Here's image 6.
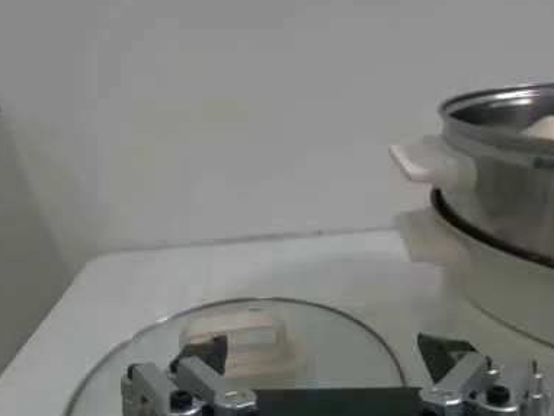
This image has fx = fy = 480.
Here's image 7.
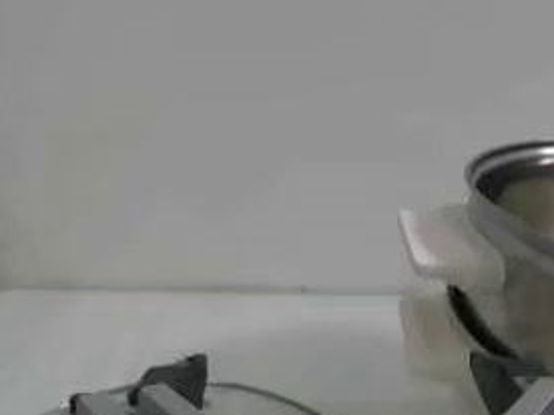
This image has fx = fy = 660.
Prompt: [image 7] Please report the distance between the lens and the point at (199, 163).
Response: 684 mm

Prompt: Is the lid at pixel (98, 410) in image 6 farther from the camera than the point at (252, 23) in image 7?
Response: No

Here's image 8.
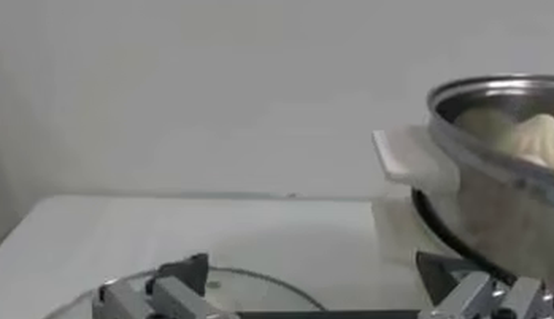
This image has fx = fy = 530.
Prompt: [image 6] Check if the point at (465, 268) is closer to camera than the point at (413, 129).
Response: Yes

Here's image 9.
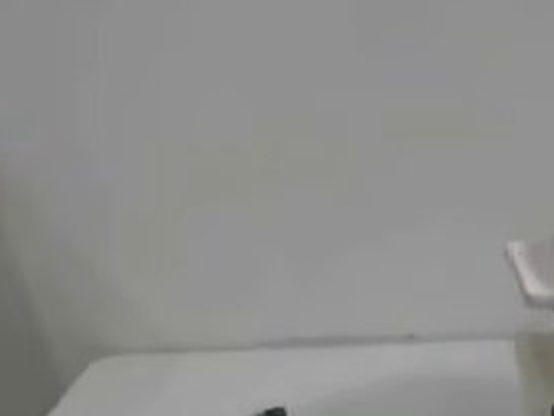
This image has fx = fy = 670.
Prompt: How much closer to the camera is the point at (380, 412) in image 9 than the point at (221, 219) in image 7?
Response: 148 mm

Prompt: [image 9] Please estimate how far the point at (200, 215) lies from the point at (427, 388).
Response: 281 mm

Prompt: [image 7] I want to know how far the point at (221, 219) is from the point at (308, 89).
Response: 164 mm

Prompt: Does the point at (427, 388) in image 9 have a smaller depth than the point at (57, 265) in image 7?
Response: Yes

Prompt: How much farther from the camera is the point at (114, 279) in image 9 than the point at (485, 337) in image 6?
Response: 396 mm

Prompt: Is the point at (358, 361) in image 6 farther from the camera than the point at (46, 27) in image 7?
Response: No

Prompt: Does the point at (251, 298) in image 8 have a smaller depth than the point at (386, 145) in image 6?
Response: Yes

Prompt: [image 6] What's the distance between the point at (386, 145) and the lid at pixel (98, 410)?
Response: 486 mm

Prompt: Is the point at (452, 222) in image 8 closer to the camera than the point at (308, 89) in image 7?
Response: Yes

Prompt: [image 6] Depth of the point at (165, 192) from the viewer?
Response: 697 mm

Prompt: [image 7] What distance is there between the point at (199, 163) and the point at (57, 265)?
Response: 194 mm

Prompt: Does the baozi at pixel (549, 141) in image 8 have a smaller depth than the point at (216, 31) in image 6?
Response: Yes

